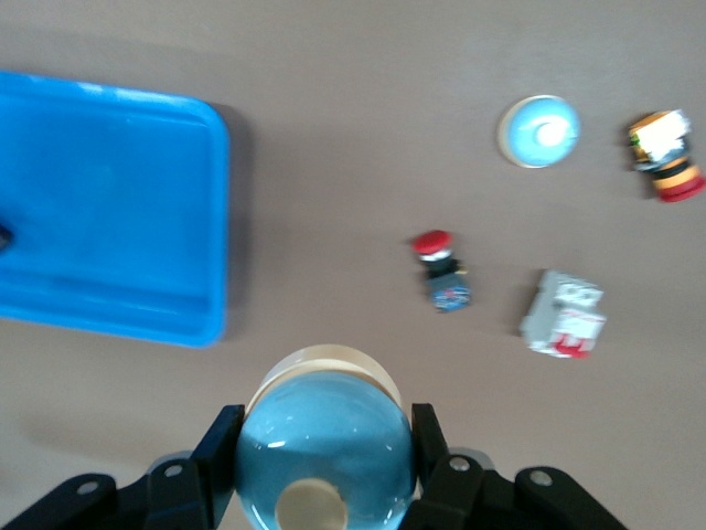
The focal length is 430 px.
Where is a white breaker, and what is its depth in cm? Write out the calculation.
Position in the image: (564, 315)
Opposite edges: (549, 355), (582, 279)
Span in the image = √((582 - 549)² + (355 - 279)²) = 83 px
True span ≈ 8.1 cm
Distance = focal length · true span / span in the image = 430 · 8.1 / 83 = 42.0 cm
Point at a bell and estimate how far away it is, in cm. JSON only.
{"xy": [325, 441], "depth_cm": 11.9}
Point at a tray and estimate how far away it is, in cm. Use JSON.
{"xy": [109, 210], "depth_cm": 45.8}
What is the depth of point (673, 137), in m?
0.364
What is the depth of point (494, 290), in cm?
45.5
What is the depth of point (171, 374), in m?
0.530
